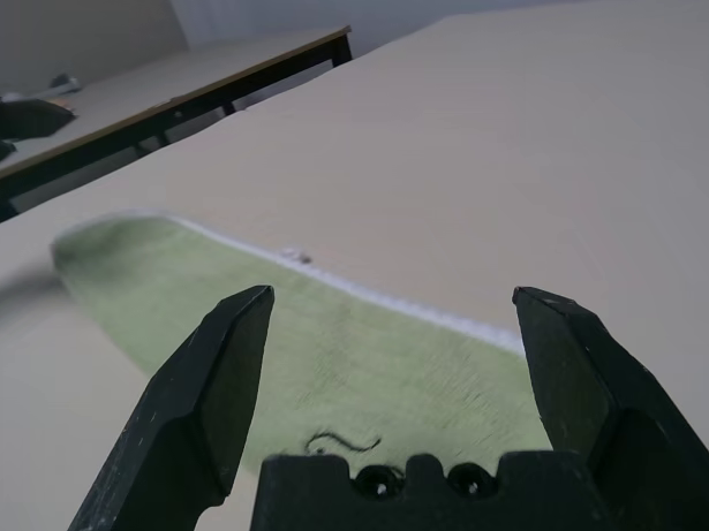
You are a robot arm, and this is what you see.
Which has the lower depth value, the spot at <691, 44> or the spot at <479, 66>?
spot at <691, 44>

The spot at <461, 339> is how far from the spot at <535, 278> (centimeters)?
6.8

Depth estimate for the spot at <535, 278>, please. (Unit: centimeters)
28.3

